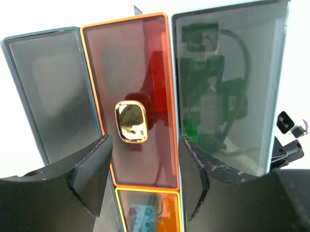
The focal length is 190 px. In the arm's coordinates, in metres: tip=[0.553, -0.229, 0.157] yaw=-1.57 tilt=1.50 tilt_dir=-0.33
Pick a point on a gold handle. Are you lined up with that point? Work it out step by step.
Gold handle: at (130, 122)
Where the gripper would land if it went straight down: (7, 145)
Offset right in the image ≈ 0.007 m
Offset up in the image ≈ 0.017 m
Image right, in the arm's axes = (cos(yaw), sin(yaw)) = (cos(-1.57), sin(-1.57)) = (0.001, -1.000)
Image up, in the arm's axes = (-sin(yaw), cos(yaw)) = (1.000, 0.001)
Move = offset right * image right + offset up * image up = 0.007 * (0.001, -1.000) + 0.017 * (1.000, 0.001) = (0.017, -0.007) m
New position = tip + move = (0.553, -0.229) + (0.017, -0.007) = (0.570, -0.236) m
Distance to move = sqrt(0.017^2 + (-0.007)^2) = 0.018 m
Lined up (within 0.02 m)? 0.018 < 0.02, so yes
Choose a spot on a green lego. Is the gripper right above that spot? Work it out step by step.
Green lego: at (191, 131)
Where the gripper would land if it went straight down: (7, 145)
Offset right in the image ≈ 0.025 m
Offset up in the image ≈ 0.011 m
Image right, in the arm's axes = (cos(yaw), sin(yaw)) = (cos(-1.57), sin(-1.57)) = (0.001, -1.000)
Image up, in the arm's axes = (-sin(yaw), cos(yaw)) = (1.000, 0.001)
Move = offset right * image right + offset up * image up = 0.025 * (0.001, -1.000) + 0.011 * (1.000, 0.001) = (0.011, -0.025) m
New position = tip + move = (0.553, -0.229) + (0.011, -0.025) = (0.564, -0.254) m
Distance to move = sqrt(0.011^2 + (-0.025)^2) = 0.027 m
Lined up (within 0.02 m)? 0.027 >= 0.02, so no
